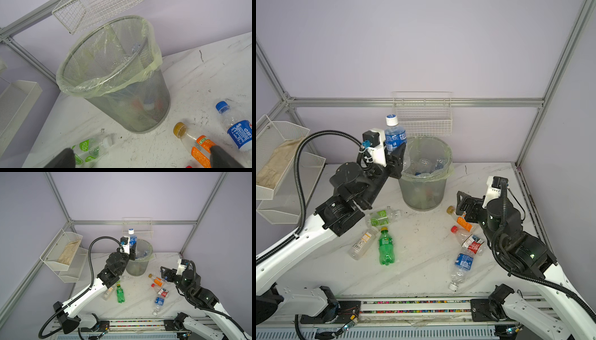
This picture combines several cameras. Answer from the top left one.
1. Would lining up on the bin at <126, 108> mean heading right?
no
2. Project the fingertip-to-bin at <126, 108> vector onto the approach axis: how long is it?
223 millimetres along the approach axis.
